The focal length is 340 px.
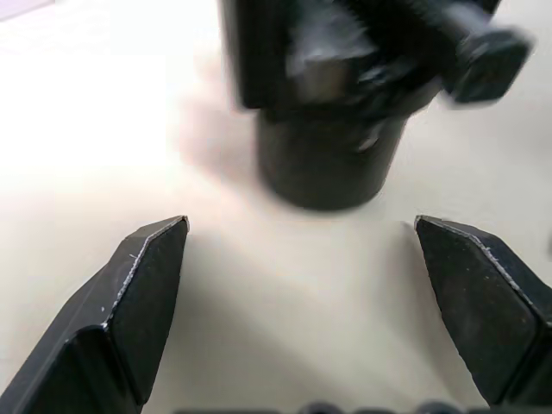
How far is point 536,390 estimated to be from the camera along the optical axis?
0.058 m

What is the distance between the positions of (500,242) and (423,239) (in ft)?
0.085

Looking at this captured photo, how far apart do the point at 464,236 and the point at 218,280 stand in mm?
64

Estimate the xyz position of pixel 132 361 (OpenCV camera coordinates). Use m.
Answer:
(-0.027, 0.029, 0.062)

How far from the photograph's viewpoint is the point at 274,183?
4.47 inches

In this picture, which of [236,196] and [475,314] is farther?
[236,196]

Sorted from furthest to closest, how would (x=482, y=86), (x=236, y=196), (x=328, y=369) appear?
1. (x=236, y=196)
2. (x=328, y=369)
3. (x=482, y=86)

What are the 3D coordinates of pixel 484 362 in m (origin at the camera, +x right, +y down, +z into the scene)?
(0.042, 0.032, 0.069)

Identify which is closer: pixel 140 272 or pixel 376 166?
pixel 140 272

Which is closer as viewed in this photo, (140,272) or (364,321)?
(140,272)

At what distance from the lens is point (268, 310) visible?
0.300 feet

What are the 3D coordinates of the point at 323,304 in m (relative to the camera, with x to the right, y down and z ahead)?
(0.012, 0.027, 0.092)

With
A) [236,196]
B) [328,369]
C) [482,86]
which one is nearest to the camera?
[482,86]

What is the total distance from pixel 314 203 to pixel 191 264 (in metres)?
0.042

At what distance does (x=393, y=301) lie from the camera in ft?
0.306

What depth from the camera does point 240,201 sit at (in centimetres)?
11.4

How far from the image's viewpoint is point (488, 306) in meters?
0.068

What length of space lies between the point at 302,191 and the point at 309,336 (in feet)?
0.142

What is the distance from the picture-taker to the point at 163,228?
82 millimetres

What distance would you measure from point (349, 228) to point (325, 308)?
2.7cm

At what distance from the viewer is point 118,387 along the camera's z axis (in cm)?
6.2

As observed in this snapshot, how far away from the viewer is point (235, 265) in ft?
0.325
